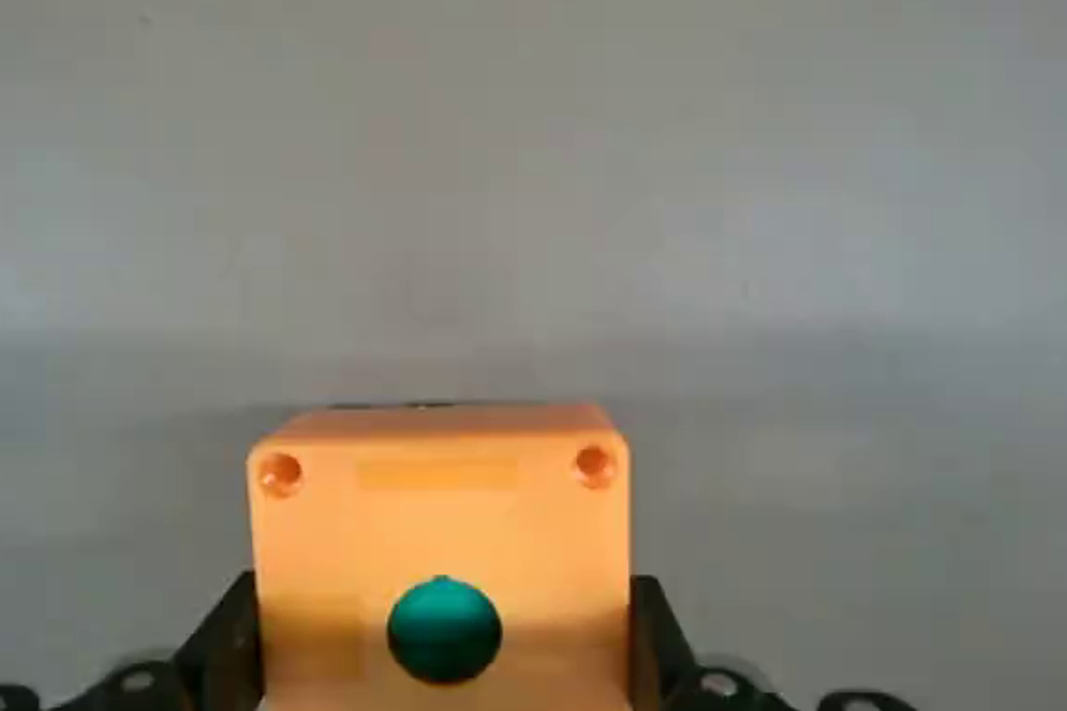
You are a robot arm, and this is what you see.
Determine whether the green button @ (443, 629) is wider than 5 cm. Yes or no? no
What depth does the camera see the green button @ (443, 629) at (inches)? approx. 5.5 in
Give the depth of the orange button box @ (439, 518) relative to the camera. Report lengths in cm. approx. 13.7 cm
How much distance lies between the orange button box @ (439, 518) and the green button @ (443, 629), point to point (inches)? approx. 0.9 in
